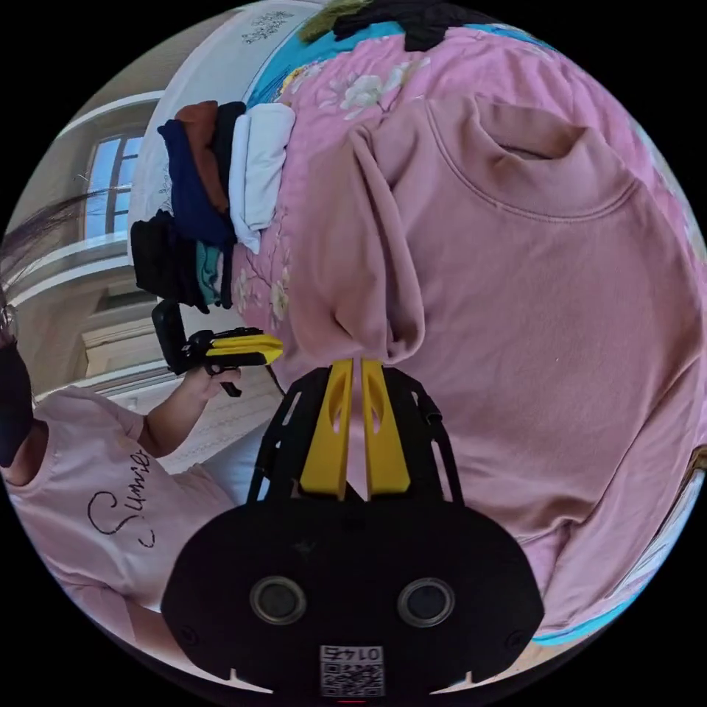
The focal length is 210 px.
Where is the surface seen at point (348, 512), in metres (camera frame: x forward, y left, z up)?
(0.046, 0.001, -0.041)

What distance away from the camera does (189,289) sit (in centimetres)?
51.3

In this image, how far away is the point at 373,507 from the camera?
1.87 inches

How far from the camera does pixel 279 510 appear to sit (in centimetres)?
4.5

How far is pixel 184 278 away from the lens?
18.89 inches

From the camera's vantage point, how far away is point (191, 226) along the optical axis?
0.351 metres

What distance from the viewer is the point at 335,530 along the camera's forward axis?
4.2 cm

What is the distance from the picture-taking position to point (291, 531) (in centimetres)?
4.1

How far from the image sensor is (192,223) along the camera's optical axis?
13.31 inches

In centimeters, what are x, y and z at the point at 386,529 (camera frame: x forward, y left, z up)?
(4.2, -0.8, -4.3)

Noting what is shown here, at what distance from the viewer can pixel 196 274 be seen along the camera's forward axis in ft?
1.665
